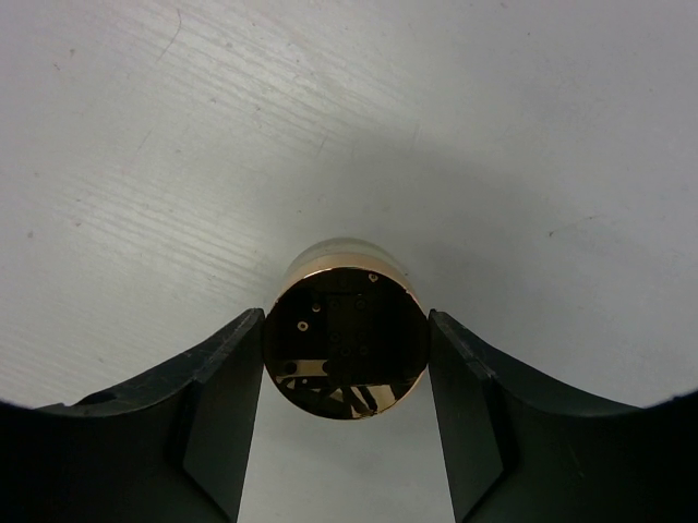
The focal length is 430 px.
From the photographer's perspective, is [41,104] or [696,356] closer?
[41,104]

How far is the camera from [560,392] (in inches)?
2.98

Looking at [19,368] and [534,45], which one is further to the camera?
[19,368]

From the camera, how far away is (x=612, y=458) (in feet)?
0.154

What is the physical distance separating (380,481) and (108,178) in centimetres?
18.0

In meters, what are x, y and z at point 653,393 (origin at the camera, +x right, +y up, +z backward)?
(0.144, -0.063, -0.198)

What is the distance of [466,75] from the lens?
0.535ft

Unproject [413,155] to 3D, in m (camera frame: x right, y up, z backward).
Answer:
(0.027, 0.041, -0.169)

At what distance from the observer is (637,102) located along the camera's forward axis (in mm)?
167

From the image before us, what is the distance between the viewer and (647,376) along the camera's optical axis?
0.196 metres

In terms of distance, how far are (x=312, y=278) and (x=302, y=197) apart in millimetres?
47

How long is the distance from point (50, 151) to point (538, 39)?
0.192 metres

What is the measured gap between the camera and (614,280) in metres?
0.184

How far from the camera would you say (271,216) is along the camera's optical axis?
0.173 meters

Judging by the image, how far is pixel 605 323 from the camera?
0.189 m

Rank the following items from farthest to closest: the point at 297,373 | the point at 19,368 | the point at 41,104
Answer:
the point at 19,368 → the point at 41,104 → the point at 297,373

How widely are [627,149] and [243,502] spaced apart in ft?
0.759
